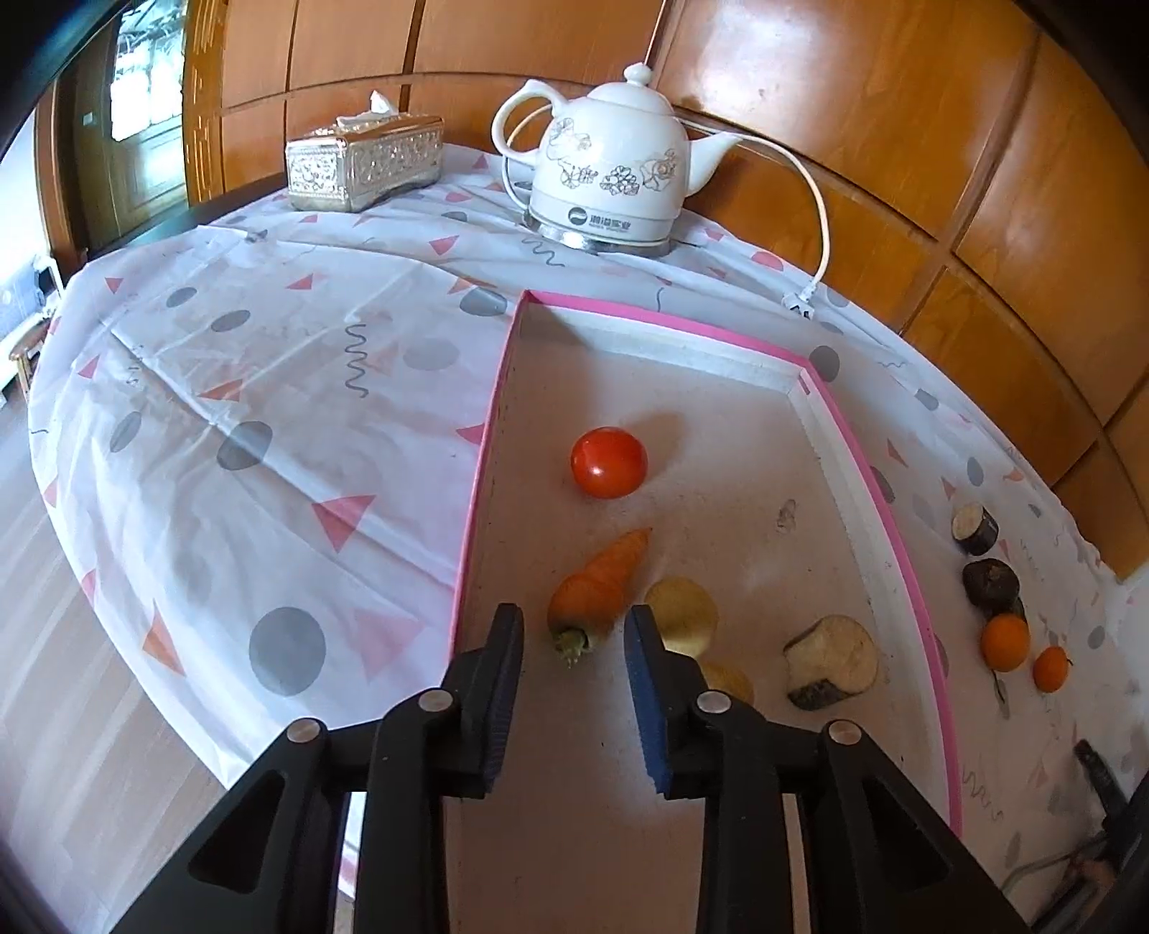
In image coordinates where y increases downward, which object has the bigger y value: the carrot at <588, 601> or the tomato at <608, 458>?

the carrot

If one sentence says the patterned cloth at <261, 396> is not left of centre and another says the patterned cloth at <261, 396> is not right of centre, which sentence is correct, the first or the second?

the second

